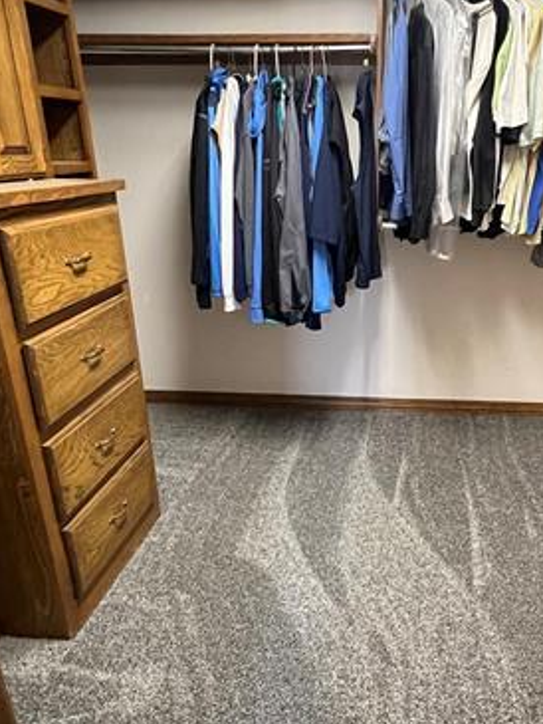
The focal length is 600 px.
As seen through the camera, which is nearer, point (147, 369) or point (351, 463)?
point (351, 463)

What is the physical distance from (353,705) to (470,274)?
1.95 metres

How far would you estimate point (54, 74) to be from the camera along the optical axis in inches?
88.7

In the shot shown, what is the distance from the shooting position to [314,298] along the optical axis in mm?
2410

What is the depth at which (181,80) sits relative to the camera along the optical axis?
2766mm

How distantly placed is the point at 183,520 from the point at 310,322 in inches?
36.3

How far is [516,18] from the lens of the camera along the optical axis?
1966 millimetres

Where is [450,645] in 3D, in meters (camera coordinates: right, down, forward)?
(0.51, 0.80, 1.57)

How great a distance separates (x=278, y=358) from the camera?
310 centimetres

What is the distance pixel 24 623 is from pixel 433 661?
3.76 feet

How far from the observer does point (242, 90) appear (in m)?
2.38

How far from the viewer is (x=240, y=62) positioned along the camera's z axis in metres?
2.62

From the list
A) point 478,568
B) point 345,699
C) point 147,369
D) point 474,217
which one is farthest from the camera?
point 147,369

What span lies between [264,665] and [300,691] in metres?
0.13

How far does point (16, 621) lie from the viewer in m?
1.78

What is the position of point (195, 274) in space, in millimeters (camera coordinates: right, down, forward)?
(-283, -346, 2549)

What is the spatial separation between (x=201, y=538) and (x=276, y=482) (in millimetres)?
432

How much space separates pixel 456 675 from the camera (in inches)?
58.1

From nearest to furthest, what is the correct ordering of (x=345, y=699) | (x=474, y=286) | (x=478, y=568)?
(x=345, y=699)
(x=478, y=568)
(x=474, y=286)

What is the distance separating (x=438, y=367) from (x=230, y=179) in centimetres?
133

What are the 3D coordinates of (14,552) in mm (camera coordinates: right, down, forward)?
(-666, 520, 1705)

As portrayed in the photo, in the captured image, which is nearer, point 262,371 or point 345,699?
point 345,699
